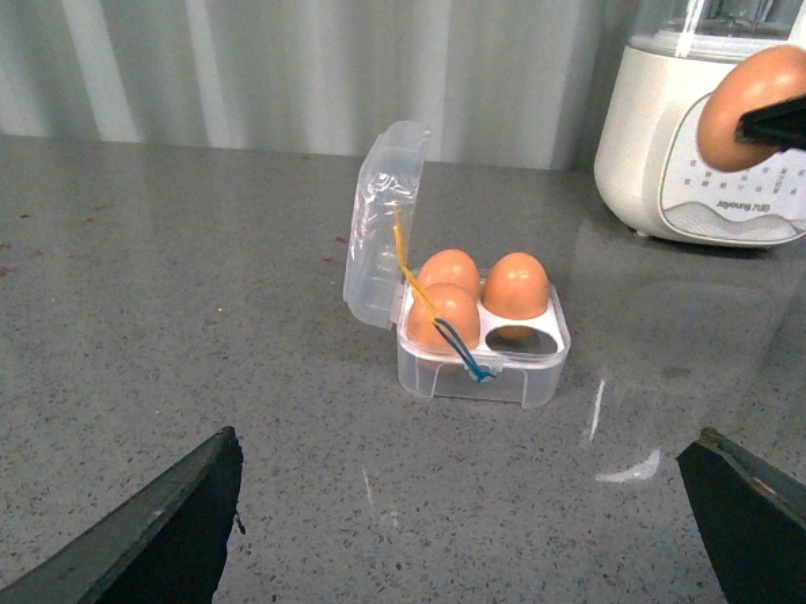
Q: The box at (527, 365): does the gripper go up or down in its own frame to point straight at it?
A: Shift down.
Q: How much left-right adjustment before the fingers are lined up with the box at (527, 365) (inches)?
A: Looks like 2.1in right.
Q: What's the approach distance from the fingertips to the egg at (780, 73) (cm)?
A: 16.3cm along the approach axis.
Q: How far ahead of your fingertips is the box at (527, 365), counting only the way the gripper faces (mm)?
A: Approximately 172mm.
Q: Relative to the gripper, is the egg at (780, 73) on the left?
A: No
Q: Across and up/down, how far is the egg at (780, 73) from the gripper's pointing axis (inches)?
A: The gripper should go 5.5in right and 2.0in up.
